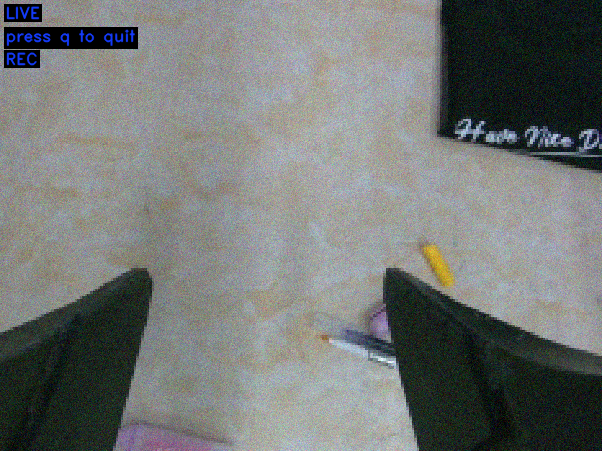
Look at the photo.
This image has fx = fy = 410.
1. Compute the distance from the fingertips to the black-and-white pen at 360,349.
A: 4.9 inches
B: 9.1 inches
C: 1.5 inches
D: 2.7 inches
B: 9.1 inches
